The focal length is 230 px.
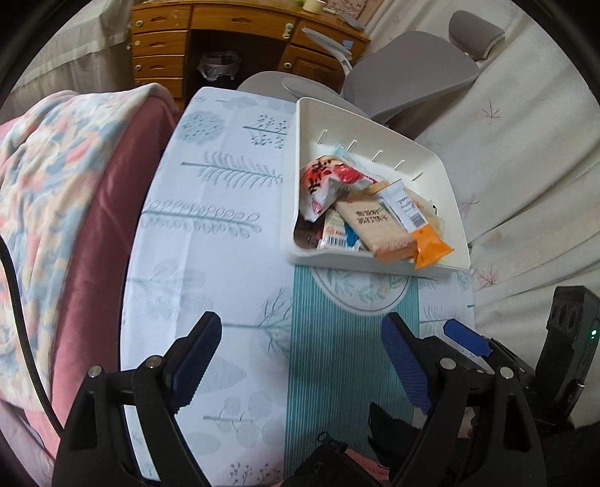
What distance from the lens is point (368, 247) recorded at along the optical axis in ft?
0.805

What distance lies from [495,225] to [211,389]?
0.605 metres

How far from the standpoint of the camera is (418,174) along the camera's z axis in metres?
0.435

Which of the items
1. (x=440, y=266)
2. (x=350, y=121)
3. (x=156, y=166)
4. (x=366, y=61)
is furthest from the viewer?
(x=366, y=61)

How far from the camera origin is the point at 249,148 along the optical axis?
334 millimetres

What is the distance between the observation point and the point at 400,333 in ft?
0.297

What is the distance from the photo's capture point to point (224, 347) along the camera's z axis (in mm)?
241

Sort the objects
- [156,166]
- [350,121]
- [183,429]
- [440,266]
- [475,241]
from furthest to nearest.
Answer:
[156,166] > [475,241] > [350,121] > [440,266] > [183,429]

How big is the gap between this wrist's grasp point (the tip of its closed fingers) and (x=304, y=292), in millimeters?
165

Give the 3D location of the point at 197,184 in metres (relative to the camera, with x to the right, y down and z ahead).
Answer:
(-0.139, -0.096, 0.287)

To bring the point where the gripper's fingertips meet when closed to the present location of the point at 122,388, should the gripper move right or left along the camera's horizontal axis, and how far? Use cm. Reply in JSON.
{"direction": "left", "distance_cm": 6.5}

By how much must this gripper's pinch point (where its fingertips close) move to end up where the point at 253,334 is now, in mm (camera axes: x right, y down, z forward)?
(-53, 59, 126)

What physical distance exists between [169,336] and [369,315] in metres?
0.268

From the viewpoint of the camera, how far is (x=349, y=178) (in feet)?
0.842

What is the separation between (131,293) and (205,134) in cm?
26.3

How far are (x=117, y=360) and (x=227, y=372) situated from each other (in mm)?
388

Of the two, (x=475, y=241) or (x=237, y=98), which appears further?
(x=475, y=241)

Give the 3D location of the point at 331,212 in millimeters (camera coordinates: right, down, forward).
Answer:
(43, -55, 298)

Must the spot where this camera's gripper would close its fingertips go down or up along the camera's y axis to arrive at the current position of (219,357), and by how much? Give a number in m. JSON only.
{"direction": "down", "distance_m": 0.083}

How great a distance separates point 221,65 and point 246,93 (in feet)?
3.476

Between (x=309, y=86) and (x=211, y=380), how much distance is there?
55.7 cm

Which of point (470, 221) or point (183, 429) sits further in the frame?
point (470, 221)

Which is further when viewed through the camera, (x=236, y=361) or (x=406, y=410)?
(x=406, y=410)

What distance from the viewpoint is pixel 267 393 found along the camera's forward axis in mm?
239

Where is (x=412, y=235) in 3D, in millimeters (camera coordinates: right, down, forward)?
(135, -23, 252)

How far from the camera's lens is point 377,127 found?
1.112ft

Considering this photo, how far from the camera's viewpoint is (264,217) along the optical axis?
0.307m
